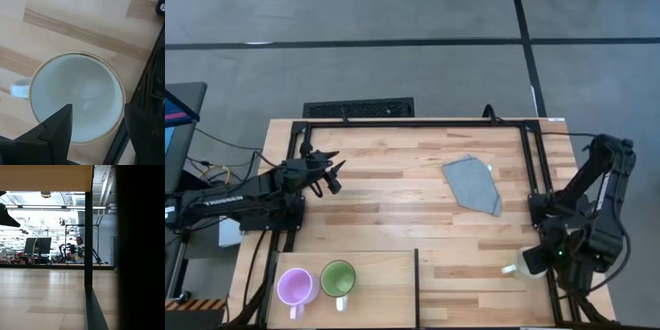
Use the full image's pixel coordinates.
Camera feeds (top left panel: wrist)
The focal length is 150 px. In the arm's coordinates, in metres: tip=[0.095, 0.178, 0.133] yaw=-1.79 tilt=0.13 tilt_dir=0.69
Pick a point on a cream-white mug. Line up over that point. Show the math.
Cream-white mug: pixel (78, 95)
Going straight down, the gripper lands at: (99, 71)
Gap right in the picture ~ -0.034 m
Gap up in the picture ~ -0.042 m
Picture right, in the arm's axes = (cos(yaw), sin(yaw)) = (cos(-1.79), sin(-1.79)) = (-0.217, -0.976)
Picture up, in the arm's axes = (-sin(yaw), cos(yaw)) = (0.976, -0.217)
Move = gap right * picture right + gap up * picture up = -0.034 * (-0.217, -0.976) + (-0.042) * (0.976, -0.217) = (-0.034, 0.042) m
Goal = tip + move = (0.095, 0.178) + (-0.034, 0.042) = (0.061, 0.220) m
Length of the move = sqrt((-0.034)**2 + 0.042**2) = 0.054 m
Lined up before moving (within 0.02 m)? 0.054 >= 0.02, so no
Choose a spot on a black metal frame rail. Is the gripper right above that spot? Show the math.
Black metal frame rail: pixel (152, 87)
Going straight down, the gripper lands at: (99, 71)
Gap right in the picture ~ 0.070 m
Gap up in the picture ~ -0.010 m
Picture right, in the arm's axes = (cos(yaw), sin(yaw)) = (cos(-1.79), sin(-1.79)) = (-0.217, -0.976)
Picture up, in the arm's axes = (-sin(yaw), cos(yaw)) = (0.976, -0.217)
Move = gap right * picture right + gap up * picture up = 0.070 * (-0.217, -0.976) + (-0.010) * (0.976, -0.217) = (-0.025, -0.066) m
Goal = tip + move = (0.095, 0.178) + (-0.025, -0.066) = (0.070, 0.112) m
Length of the move = sqrt((-0.025)**2 + (-0.066)**2) = 0.071 m
Lined up (within 0.02 m)? 0.071 >= 0.02, so no
